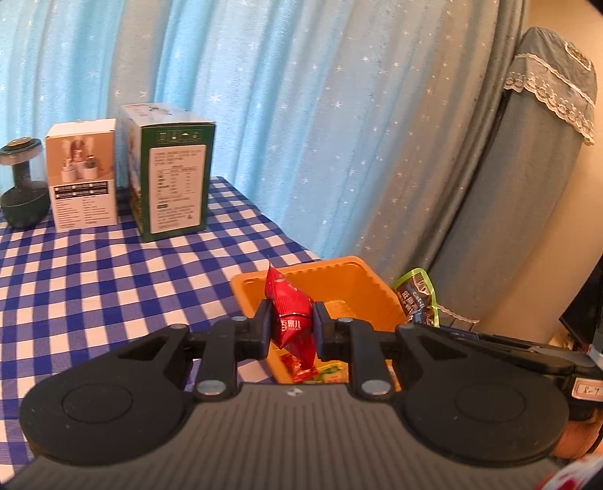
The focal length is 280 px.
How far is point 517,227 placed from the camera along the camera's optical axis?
85.2 centimetres

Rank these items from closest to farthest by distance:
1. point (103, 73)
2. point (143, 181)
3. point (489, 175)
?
1. point (143, 181)
2. point (103, 73)
3. point (489, 175)

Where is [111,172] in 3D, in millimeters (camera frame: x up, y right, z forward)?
(117, -324, 415)

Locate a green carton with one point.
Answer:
[171, 177]

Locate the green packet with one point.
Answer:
[416,296]

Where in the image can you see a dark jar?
(22,188)

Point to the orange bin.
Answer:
(351, 273)

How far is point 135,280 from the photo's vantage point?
370 millimetres

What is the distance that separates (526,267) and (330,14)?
1.286 metres

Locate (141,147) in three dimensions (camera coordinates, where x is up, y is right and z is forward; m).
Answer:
(0.136, -0.226, 0.360)

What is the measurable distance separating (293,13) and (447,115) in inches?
27.72

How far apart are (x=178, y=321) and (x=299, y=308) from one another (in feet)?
0.874

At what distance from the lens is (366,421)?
4.8 centimetres

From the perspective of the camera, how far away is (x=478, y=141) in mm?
953

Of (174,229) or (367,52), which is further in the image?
(367,52)

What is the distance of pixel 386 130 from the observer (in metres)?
0.932

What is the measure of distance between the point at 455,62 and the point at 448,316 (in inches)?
43.68

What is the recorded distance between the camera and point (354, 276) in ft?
1.432

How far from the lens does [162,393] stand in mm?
54

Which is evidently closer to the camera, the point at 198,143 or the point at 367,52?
the point at 198,143

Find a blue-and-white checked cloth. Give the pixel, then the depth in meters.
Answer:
[94,274], 0.349 meters

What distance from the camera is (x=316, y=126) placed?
0.816 m

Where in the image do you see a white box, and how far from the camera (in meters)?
(80, 173), 0.380 meters
